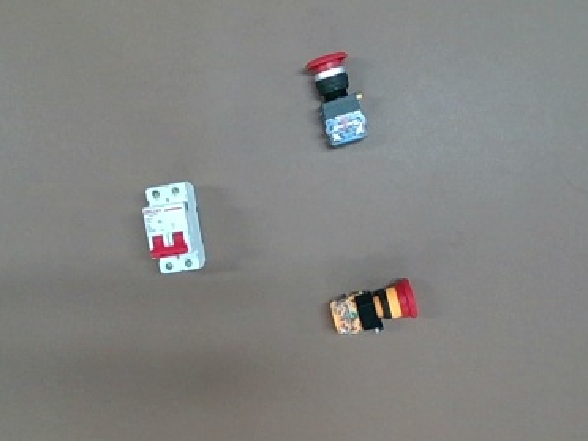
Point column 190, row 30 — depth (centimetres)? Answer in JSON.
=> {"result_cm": 57.3}
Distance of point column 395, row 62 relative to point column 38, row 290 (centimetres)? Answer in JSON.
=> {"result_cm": 40.1}
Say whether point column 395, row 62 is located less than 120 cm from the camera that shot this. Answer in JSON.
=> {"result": true}
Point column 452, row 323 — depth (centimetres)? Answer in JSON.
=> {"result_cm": 58.4}
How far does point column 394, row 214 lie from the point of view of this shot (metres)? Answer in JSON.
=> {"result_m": 0.579}
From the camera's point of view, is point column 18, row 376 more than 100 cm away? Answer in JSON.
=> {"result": false}
